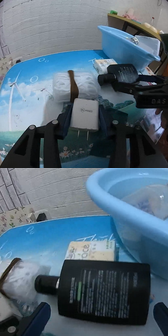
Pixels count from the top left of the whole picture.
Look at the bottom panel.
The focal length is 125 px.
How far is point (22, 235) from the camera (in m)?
0.240
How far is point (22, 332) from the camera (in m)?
0.061
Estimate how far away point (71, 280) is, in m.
0.117
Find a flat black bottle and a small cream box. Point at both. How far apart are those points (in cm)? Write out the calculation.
Flat black bottle: pixel (105, 292), depth ≈ 11.0 cm
Small cream box: pixel (92, 252), depth ≈ 14.8 cm
Gap across the image ≈ 4.3 cm
Depth gap = 14.8 − 11.0 = 3.8 cm
Straight-line distance = √(gap across the image² + depth gap²) = √(4.3² + 3.8²) = 5.7 cm
